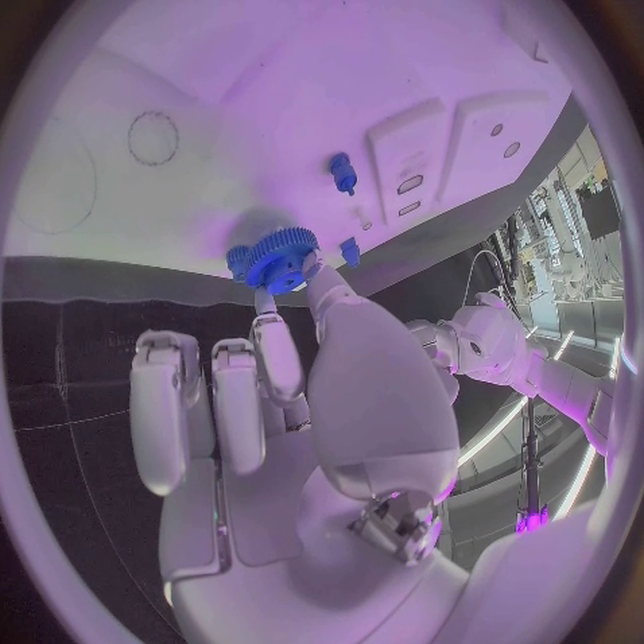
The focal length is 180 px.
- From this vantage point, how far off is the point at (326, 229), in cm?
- roughly 17.1 cm
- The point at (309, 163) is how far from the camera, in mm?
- roughly 94 mm
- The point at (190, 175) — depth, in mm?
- roughly 67 mm
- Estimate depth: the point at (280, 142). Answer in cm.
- roughly 7.5 cm
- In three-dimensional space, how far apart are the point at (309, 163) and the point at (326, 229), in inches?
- roughly 3.1 in
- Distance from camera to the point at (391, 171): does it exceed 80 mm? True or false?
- true
